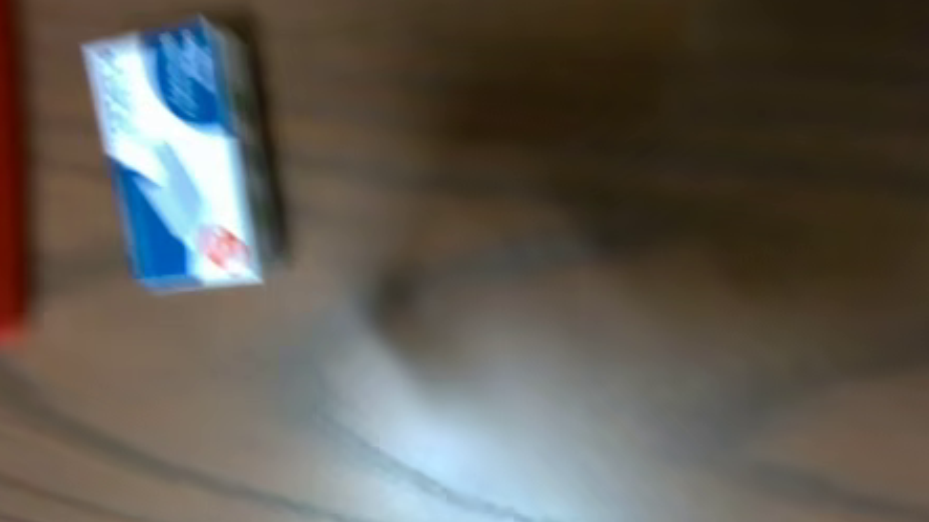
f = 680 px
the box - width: 3 centimetres
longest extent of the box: 5 centimetres
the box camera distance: 14 centimetres
